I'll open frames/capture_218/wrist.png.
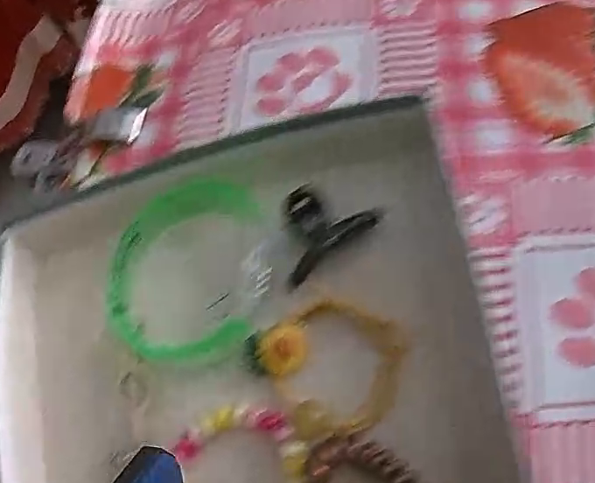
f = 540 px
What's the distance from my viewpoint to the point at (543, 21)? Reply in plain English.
Somewhere near 9.2 inches.

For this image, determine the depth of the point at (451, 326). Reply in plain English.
It's roughly 7.4 inches from the lens.

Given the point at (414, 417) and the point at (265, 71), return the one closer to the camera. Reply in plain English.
The point at (414, 417) sits closer.

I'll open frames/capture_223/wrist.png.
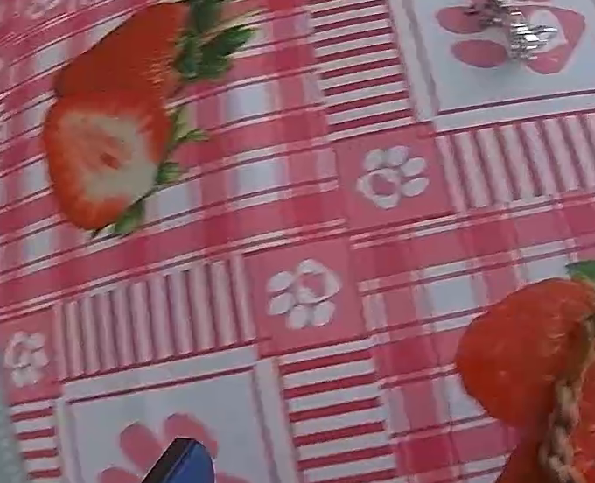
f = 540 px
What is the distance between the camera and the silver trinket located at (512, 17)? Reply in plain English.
Roughly 6.1 inches.

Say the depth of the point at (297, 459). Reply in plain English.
Roughly 5.2 inches.

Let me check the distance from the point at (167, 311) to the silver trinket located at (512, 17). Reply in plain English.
approx 5.5 inches

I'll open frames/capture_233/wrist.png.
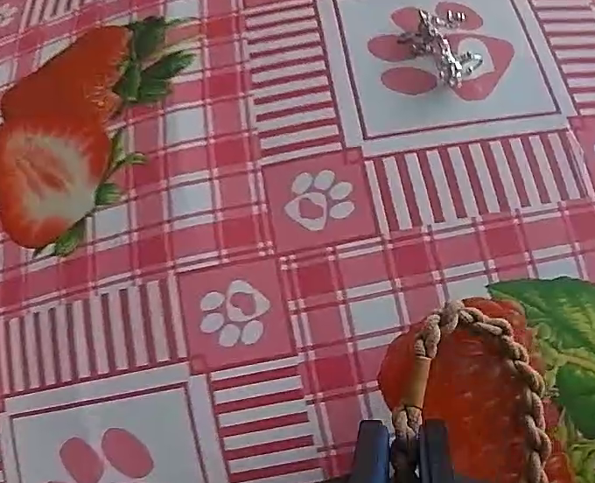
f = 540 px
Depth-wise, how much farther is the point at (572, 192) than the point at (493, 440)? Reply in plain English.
Around 0.9 inches, I think.

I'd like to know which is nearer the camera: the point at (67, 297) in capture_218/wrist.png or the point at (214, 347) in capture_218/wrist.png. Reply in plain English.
The point at (214, 347) in capture_218/wrist.png is closest.

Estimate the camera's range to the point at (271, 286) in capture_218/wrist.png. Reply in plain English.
Somewhere near 8.4 inches.

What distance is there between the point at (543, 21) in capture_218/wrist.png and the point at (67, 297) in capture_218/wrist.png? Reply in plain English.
Straight line: 10.6 inches.

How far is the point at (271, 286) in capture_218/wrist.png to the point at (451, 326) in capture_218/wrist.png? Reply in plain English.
approx 2.8 inches

